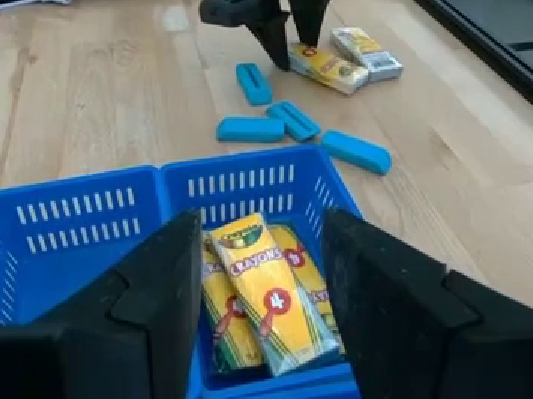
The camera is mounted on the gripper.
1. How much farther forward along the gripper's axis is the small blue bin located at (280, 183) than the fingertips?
8.5 in
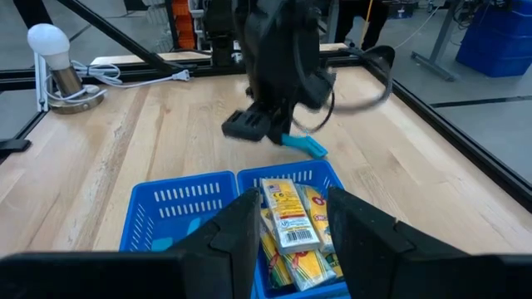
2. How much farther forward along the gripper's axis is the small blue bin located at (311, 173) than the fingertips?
8.3 in
